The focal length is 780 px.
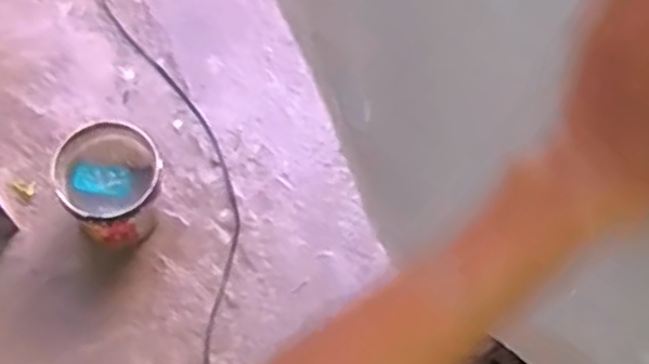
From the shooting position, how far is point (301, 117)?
1740mm

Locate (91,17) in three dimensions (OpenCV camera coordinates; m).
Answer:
(-0.552, -0.385, 1.837)

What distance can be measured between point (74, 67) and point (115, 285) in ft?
1.674

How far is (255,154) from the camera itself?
5.648 feet

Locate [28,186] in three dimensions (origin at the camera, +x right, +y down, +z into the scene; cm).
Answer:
(-65.5, 1.0, 168.0)

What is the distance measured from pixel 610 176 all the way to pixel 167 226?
4.511 feet

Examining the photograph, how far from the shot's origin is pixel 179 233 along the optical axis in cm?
164.8

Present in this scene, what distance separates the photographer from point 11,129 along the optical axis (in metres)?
1.770

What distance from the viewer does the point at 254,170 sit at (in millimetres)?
1707

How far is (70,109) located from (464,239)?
60.42 inches

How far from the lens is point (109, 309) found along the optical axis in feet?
5.232

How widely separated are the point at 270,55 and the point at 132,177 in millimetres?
433

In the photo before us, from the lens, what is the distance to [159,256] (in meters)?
1.628

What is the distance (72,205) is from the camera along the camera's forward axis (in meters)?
1.492

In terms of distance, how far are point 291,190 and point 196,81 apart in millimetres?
368

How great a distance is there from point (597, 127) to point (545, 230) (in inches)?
1.94

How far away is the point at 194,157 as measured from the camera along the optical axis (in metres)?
1.719

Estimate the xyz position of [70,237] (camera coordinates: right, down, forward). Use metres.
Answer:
(-0.564, 0.124, 1.688)
